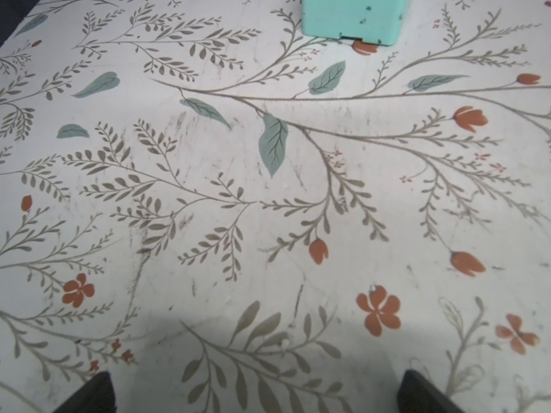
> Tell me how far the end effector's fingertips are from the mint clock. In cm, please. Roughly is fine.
~19 centimetres.
